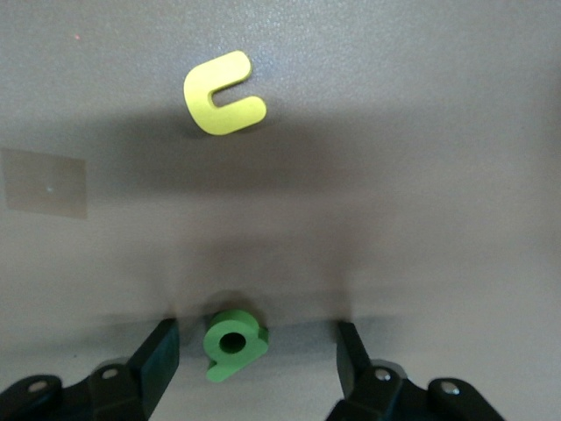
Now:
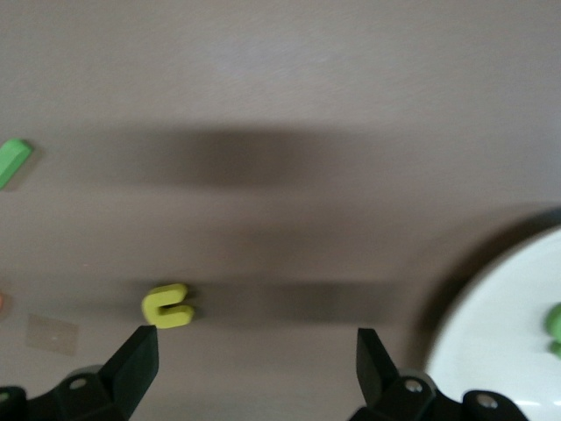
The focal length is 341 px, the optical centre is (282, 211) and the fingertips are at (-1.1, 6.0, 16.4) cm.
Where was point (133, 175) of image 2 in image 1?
out of view
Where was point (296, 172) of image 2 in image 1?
out of view
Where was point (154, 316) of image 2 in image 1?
[206, 109]
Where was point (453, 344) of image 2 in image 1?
out of view
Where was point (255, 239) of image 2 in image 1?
out of view
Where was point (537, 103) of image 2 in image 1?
out of view
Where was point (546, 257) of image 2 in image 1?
out of view
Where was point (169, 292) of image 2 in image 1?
[228, 57]
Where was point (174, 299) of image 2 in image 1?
[237, 72]
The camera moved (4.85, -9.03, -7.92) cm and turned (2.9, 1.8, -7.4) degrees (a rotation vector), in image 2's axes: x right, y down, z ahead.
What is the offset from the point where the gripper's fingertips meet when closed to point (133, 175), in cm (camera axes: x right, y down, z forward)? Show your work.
Same point in image 1: out of view, so can't triangulate
Depth: about 17.8 cm
Right of the camera = (x - centre x) * depth / focal length = (133 - 282) * 17.8 / 341 = -7.8 cm
Down from the camera = (y - centre y) * depth / focal length = (175 - 211) * 17.8 / 341 = -1.9 cm
From the fingertips = (right, down, depth) - fingertips = (-7.8, -1.9, 17.8) - (-1.1, 6.0, 16.4) = (-6.7, -7.9, 1.4) cm
Would closing now pinch that exact spot? no
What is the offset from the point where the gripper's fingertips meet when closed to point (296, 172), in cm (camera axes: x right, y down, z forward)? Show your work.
Same point in image 1: out of view, so can't triangulate
Depth: about 17.9 cm
Right of the camera = (x - centre x) * depth / focal length = (296 - 282) * 17.9 / 341 = 0.7 cm
Down from the camera = (y - centre y) * depth / focal length = (172 - 211) * 17.9 / 341 = -2.0 cm
From the fingertips = (right, down, depth) - fingertips = (0.7, -2.0, 17.9) - (-1.1, 6.0, 16.4) = (1.8, -8.0, 1.5) cm
Would closing now pinch that exact spot? no
